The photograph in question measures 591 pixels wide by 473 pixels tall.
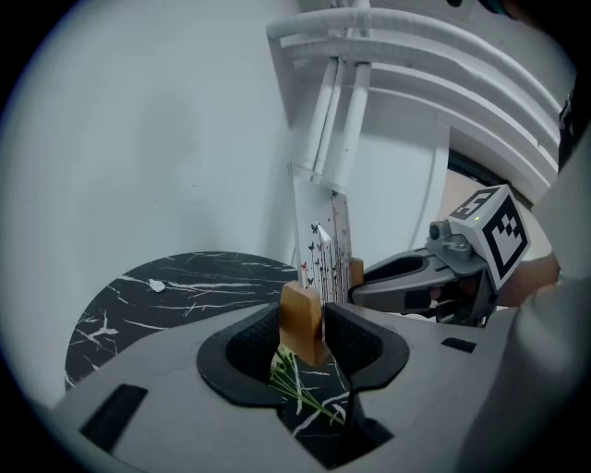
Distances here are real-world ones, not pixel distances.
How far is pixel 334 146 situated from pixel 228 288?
810mm

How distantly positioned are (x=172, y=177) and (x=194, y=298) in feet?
1.411

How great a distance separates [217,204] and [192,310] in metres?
0.485

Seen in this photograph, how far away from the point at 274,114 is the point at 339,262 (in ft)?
3.256

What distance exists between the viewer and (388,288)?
10.6cm

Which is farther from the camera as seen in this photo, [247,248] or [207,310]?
[247,248]

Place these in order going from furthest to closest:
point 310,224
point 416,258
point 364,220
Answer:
point 364,220 > point 416,258 > point 310,224

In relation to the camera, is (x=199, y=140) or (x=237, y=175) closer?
(x=199, y=140)

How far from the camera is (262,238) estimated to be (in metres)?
1.030

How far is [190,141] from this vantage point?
0.393 m

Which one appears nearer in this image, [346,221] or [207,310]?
[346,221]

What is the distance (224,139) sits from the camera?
51.6cm

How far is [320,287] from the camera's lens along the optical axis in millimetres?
112

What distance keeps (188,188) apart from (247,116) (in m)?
0.469

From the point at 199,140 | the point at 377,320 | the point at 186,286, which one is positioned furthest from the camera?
the point at 199,140

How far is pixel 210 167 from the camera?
1.676 ft

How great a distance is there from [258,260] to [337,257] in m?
0.540

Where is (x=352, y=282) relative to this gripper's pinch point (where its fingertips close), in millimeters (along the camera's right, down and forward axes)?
(52, -3, 34)

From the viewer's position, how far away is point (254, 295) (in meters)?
0.409

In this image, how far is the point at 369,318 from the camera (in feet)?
0.249

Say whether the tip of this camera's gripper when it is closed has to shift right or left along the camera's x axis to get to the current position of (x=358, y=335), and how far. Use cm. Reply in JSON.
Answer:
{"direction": "right", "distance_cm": 2.8}

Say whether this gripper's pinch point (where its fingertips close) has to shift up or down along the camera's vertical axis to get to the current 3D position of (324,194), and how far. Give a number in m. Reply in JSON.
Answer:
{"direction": "up", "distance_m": 0.091}

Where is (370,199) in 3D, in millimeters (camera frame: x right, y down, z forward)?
(452, -231, 788)

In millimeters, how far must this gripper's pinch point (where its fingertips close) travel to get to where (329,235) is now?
60

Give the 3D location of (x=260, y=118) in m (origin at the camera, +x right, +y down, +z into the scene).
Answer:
(-0.205, -0.661, 0.632)

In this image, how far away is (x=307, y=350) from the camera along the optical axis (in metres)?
0.097

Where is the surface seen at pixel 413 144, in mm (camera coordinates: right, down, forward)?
(714, -568, 619)
